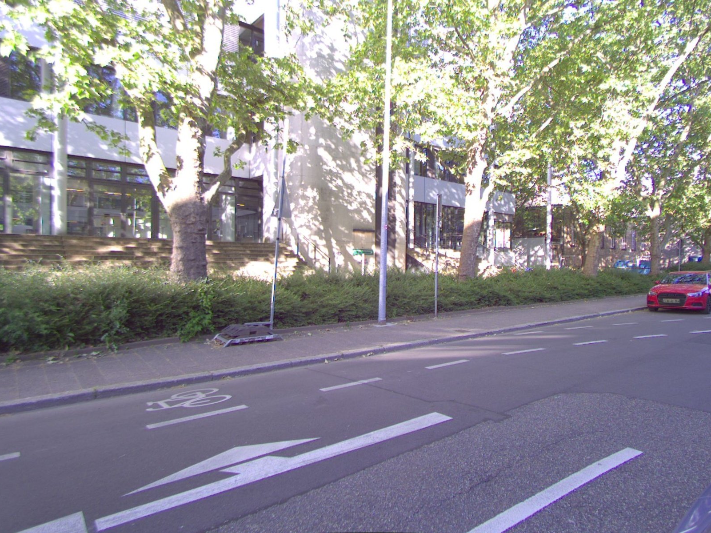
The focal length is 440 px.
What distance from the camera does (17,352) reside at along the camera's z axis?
6.61 metres

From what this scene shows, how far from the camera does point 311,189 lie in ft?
62.8

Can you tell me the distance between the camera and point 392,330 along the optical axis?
31.7 ft

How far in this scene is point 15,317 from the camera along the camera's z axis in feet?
21.1

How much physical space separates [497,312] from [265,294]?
7223 millimetres

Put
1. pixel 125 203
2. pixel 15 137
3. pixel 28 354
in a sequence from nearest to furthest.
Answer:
pixel 28 354 < pixel 15 137 < pixel 125 203

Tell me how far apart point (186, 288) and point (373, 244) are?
13.4m

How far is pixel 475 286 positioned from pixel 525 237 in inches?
1405

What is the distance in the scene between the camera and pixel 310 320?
9686 mm

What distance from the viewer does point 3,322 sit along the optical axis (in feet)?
21.3

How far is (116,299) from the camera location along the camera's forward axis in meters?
7.26

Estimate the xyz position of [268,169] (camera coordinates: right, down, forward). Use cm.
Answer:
(-402, -433, 2064)

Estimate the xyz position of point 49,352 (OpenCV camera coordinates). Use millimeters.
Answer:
(-4523, 1223, 6743)

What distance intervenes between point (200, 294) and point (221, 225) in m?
15.2

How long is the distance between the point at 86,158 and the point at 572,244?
46.2 meters

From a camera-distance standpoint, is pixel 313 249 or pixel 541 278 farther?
pixel 313 249

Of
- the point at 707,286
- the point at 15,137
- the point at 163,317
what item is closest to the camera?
the point at 163,317

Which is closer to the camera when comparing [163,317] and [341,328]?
[163,317]

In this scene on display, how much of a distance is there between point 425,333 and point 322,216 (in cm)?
1076

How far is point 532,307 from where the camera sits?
14.3 metres

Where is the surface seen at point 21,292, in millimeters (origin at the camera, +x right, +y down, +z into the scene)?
(-4871, 359, 6662)

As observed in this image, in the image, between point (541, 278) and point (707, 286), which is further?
point (541, 278)

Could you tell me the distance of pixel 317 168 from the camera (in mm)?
19171
